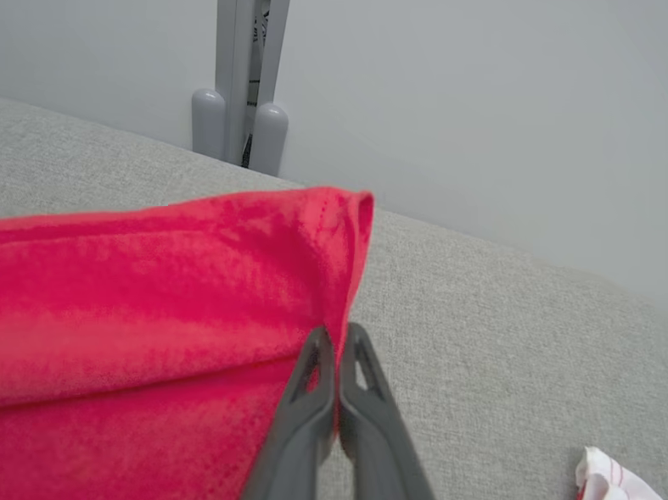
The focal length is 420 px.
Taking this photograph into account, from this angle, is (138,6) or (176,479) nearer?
(176,479)

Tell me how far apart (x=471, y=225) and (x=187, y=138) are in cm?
40.6

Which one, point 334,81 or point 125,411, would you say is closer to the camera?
point 125,411

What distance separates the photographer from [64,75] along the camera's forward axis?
49.6cm

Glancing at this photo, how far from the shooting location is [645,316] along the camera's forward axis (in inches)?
11.55

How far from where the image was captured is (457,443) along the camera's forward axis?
0.182m

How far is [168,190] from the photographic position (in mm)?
232

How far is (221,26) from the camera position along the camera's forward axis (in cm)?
43.9

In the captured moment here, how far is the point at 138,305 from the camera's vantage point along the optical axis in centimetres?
15.7

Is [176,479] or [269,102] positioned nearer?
[176,479]

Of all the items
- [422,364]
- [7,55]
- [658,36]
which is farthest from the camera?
[7,55]

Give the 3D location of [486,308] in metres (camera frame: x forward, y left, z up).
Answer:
(0.246, -0.090, -0.034)

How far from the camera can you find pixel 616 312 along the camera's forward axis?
11.29 inches

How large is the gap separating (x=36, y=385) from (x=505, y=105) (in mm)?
475

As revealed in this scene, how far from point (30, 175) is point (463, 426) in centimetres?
24.1

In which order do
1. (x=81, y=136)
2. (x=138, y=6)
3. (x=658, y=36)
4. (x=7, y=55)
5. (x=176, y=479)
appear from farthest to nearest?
(x=7, y=55), (x=138, y=6), (x=658, y=36), (x=81, y=136), (x=176, y=479)

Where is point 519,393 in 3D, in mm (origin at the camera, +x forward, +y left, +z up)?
(211, -94, -73)

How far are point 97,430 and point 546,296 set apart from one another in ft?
0.847

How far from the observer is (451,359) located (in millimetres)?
211

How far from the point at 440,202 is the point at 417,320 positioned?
389 millimetres

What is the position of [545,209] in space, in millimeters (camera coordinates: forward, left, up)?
(561, -280, 53)

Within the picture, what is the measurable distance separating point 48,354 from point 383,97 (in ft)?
1.387

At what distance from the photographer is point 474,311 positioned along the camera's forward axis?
24.1cm
